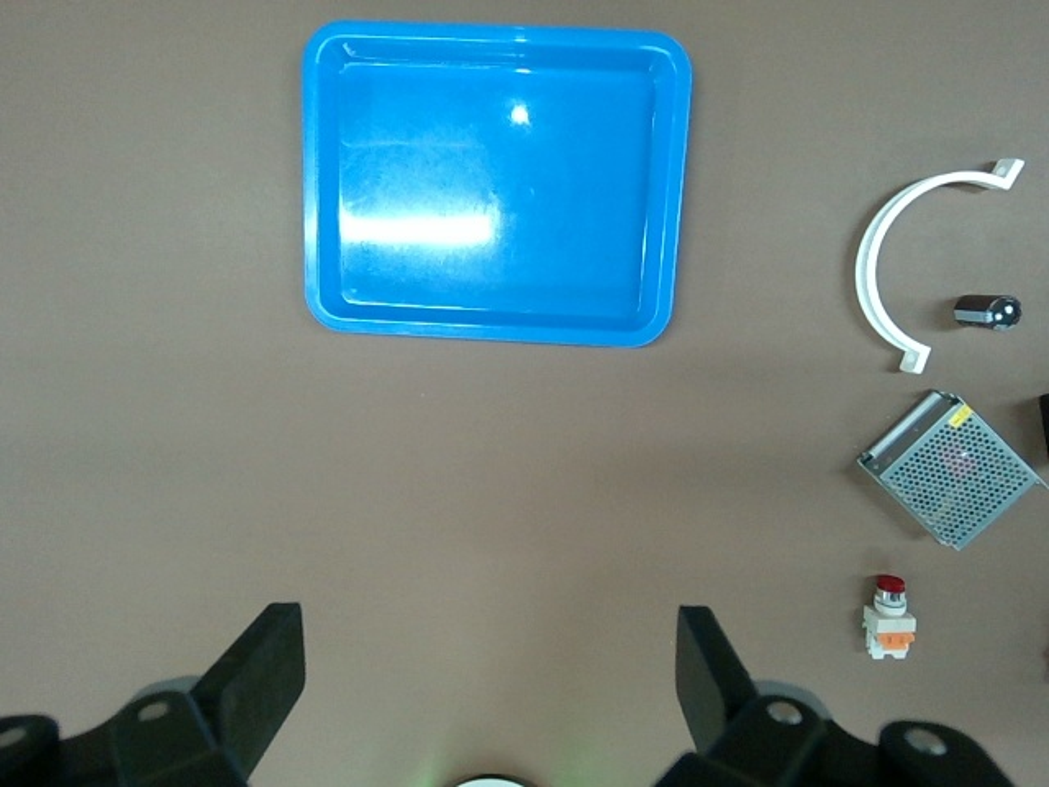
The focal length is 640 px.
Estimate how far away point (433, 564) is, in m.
0.652
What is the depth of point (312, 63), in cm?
54.3
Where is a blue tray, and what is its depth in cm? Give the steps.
Position in the image: (492, 33)
Edges: (303, 177), (683, 190)
Span in the image = √((683 - 303)² + (190 - 177)²) = 380 px
Physical span ≈ 33.5 cm
Distance = focal length · physical span / span in the image = 640 · 33.5 / 380 = 56.4 cm
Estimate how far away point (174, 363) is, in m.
0.622
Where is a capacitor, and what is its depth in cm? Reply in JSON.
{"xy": [984, 312], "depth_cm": 54.8}
